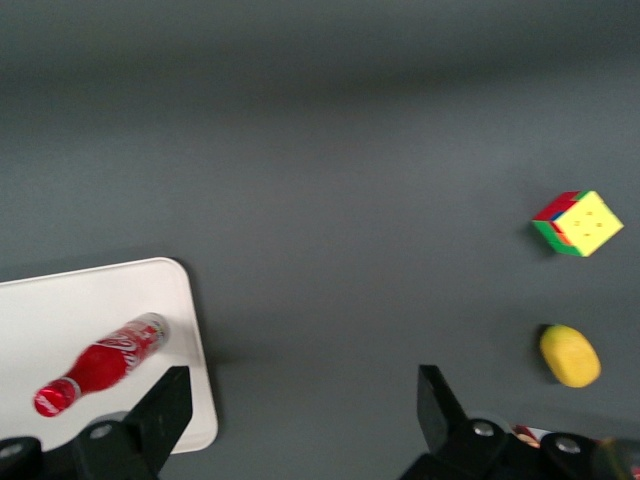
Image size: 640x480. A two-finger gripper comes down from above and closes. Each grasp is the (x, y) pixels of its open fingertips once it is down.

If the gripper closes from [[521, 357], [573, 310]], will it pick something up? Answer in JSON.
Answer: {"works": false, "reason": "slips"}

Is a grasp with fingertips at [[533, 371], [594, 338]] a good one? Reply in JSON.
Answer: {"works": true}

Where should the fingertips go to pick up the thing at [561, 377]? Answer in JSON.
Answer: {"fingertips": [[545, 378], [581, 328]]}

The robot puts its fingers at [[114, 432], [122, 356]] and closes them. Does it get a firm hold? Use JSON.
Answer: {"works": false, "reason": "misses"}

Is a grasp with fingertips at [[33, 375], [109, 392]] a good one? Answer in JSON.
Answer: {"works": true}

